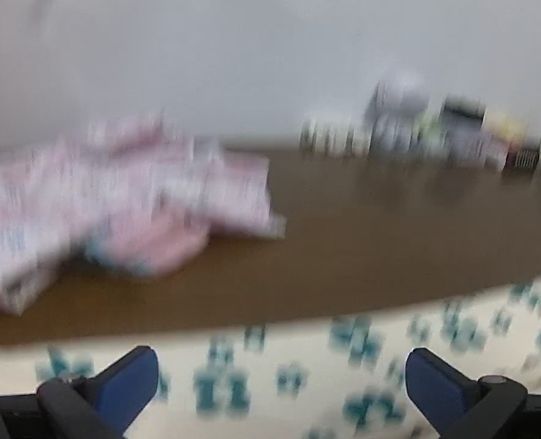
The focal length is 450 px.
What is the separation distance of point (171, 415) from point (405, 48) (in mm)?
707

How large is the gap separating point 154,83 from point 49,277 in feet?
1.282

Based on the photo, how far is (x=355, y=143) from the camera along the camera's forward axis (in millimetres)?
694

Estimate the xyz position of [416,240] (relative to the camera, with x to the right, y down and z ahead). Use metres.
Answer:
(0.137, 0.019, 0.407)

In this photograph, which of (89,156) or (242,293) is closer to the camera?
(242,293)

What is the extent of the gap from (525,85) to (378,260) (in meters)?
0.762

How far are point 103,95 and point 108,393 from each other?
0.543 metres

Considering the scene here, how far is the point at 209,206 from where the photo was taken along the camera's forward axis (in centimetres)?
34.1

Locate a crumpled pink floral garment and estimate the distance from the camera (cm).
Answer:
(114, 204), 30.7 cm

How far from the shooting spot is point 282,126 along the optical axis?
687 mm

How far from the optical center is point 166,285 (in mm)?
290

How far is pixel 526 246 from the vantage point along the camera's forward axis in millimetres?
427

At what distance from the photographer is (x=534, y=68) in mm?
840

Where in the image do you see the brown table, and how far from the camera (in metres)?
[404, 227], 0.433 metres

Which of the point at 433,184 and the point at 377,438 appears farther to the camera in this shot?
the point at 433,184

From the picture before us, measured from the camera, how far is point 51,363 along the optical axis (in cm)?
18.4

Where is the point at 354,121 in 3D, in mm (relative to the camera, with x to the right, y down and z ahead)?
(139, -165, 732)

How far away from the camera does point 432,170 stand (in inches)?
25.58

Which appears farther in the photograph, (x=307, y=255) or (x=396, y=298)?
(x=307, y=255)
